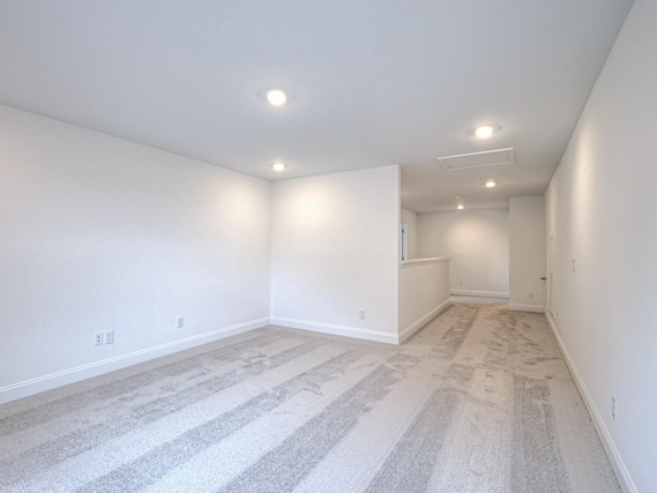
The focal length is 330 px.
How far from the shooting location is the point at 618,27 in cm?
172

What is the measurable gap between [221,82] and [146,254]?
7.24 feet

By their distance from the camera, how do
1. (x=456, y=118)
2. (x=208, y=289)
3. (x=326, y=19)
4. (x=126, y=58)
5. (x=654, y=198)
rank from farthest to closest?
1. (x=208, y=289)
2. (x=456, y=118)
3. (x=126, y=58)
4. (x=326, y=19)
5. (x=654, y=198)

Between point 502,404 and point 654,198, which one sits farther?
point 502,404

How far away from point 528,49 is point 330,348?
338cm

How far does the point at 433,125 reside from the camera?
3015 millimetres

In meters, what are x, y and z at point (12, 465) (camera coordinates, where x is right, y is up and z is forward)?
(-1.75, -1.22, 1.79)

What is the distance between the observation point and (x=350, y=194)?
4674mm

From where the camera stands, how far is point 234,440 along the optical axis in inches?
80.2

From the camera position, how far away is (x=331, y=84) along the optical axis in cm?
229

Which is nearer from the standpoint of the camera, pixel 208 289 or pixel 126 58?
pixel 126 58

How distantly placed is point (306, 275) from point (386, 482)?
11.4 feet

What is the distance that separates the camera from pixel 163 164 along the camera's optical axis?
12.4ft

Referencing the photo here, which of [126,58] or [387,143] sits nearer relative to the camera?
[126,58]

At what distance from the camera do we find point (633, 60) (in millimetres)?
1606

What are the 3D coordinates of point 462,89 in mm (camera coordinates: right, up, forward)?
(946, 1111, 2366)

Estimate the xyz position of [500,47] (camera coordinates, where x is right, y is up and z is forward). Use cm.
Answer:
(97, 112, 189)

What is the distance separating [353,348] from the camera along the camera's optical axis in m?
4.07

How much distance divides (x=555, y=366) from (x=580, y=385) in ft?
2.22

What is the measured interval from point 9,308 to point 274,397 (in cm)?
224

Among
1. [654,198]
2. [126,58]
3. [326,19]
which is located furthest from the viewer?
[126,58]

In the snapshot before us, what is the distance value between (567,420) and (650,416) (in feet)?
3.71

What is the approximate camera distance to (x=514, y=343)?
4.31m
